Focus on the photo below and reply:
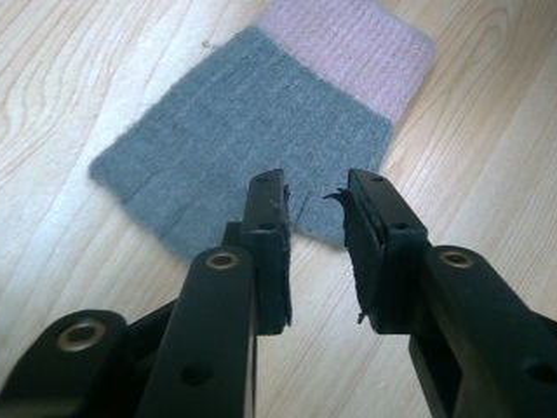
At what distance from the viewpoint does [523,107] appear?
0.204 m

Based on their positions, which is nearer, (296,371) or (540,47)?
(296,371)

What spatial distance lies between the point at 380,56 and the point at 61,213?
0.161 meters

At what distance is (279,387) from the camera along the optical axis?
0.536 feet

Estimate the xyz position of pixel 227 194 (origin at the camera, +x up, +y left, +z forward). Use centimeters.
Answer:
(0.6, 2.2, 16.6)

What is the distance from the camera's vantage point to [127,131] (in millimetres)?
166

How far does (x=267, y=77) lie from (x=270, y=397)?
14.2 centimetres

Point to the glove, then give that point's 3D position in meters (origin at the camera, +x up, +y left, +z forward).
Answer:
(253,131), at (0.035, 0.011, 0.170)

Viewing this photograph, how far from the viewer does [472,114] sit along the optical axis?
0.199 m

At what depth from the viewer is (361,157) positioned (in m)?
0.176

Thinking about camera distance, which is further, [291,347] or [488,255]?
[488,255]

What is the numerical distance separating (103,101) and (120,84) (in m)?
0.012

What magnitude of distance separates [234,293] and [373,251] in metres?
0.033

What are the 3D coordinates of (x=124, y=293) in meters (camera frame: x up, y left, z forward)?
(-0.036, 0.065, 0.161)

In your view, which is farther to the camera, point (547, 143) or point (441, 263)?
point (547, 143)

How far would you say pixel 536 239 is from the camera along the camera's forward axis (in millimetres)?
192

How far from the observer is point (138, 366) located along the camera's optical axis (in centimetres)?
6.6

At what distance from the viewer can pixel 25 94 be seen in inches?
6.69
